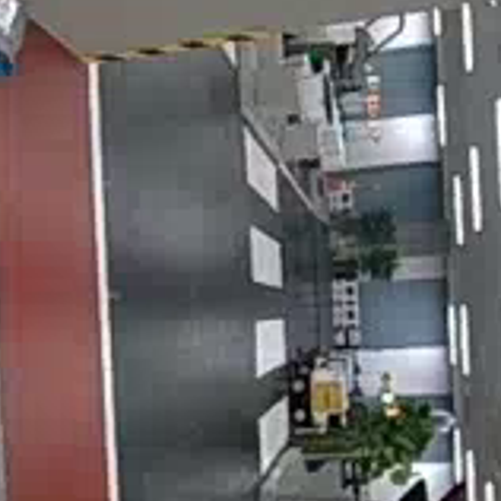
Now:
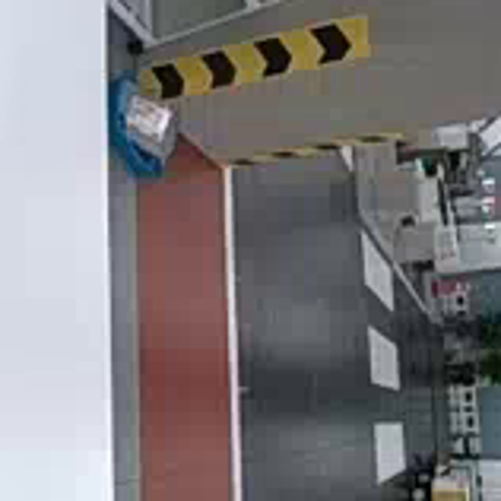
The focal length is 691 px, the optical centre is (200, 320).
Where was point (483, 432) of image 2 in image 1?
[363, 325]
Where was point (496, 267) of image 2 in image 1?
[379, 166]
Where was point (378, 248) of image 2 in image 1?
[263, 147]
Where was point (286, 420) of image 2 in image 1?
[161, 321]
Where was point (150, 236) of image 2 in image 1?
[3, 138]
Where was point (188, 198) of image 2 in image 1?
[47, 96]
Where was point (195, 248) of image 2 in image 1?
[55, 150]
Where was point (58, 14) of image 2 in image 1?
out of view
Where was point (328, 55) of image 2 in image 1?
out of view
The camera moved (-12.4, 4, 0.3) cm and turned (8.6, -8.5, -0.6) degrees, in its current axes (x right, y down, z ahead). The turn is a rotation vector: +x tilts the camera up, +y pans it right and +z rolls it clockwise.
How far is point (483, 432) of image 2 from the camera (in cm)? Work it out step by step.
In image 1: (363, 325)
Lens distortion: small
Corrected for the turn = (363, 325) rotated by (-8.6, 8.5, 0.6) degrees = (479, 435)
Disparity in x = 479 - 483 = -4 px, too small to triangulate
Depth ≈ 1309.8 cm
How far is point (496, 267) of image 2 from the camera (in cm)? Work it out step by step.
In image 1: (379, 166)
Lens distortion: small
Corrected for the turn = (379, 166) rotated by (-8.6, 8.5, 0.6) degrees = (490, 270)
Disparity in x = 490 - 496 = -6 px, too small to triangulate
Depth ≈ 1284.7 cm
